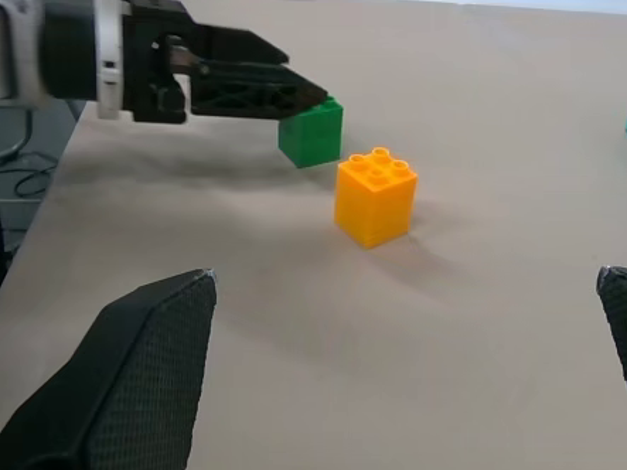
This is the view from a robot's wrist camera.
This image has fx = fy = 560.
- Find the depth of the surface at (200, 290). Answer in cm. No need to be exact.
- 9 cm.
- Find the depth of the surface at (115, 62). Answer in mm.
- 272 mm.
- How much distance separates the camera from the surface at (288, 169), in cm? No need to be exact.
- 35 cm.
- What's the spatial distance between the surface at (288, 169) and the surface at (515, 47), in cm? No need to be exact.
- 35 cm.
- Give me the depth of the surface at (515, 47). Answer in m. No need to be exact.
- 0.57 m.
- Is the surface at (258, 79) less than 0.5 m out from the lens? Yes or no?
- Yes.
